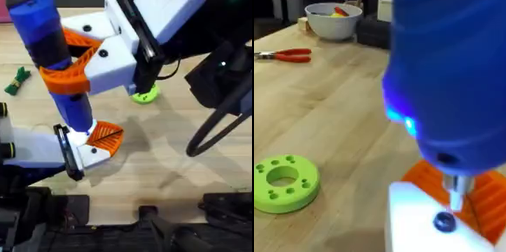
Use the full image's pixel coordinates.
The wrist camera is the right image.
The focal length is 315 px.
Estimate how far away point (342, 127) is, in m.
0.515
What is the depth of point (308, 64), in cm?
71.7
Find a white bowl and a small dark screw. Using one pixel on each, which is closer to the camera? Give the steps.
White bowl: pixel (332, 21), depth ≈ 79.2 cm
Small dark screw: pixel (445, 221), depth ≈ 11.1 cm
Depths: 11.1 < 79.2
Closer: small dark screw
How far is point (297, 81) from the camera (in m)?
0.647
